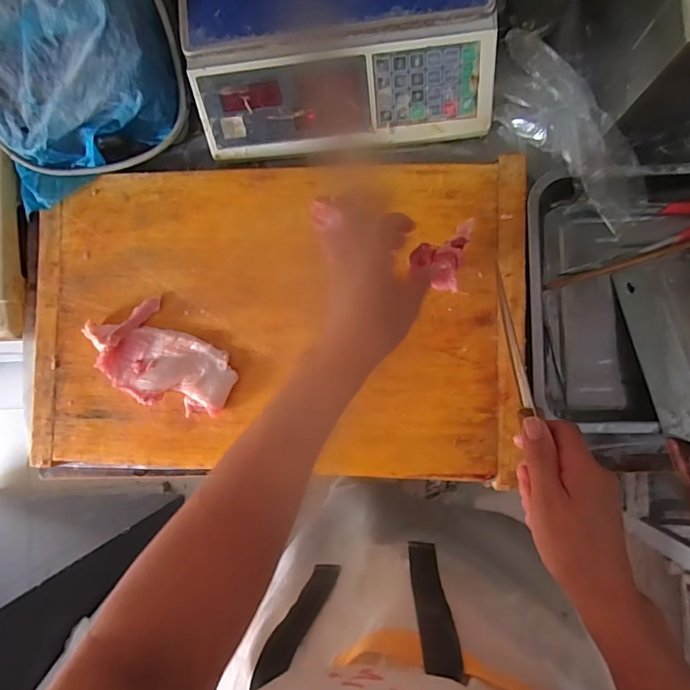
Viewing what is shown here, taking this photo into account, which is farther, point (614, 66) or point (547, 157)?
point (547, 157)

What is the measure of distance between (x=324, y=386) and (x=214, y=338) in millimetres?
243

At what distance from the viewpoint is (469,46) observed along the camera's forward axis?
19.47 inches

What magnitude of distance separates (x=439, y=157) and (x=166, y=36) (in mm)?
331

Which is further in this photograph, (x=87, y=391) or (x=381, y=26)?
(x=87, y=391)

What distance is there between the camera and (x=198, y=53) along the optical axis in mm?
507

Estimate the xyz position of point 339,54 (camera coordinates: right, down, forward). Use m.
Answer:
(-0.006, -0.306, 0.501)

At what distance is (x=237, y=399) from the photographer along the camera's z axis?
553 millimetres

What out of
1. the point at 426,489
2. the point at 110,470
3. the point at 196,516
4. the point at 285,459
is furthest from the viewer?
the point at 426,489

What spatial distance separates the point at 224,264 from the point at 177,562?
0.358 meters

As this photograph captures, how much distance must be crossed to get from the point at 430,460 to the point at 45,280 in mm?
517

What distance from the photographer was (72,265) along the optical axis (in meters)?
0.592

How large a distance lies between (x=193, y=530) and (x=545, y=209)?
1.612ft

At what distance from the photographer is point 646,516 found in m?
1.249

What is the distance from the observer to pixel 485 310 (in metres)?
0.528

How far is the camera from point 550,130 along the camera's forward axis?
1.699ft

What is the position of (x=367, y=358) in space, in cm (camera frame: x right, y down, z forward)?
(1.7, 1.1, 37.5)

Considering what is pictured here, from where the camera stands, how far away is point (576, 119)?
49.8 cm

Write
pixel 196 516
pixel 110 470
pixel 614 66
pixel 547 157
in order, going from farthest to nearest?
pixel 110 470, pixel 547 157, pixel 614 66, pixel 196 516

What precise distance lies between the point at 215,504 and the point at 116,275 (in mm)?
381

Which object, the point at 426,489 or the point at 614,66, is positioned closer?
the point at 614,66

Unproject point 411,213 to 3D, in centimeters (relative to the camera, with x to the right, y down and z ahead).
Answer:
(7.4, -14.7, 53.2)

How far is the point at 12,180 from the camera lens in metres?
0.619
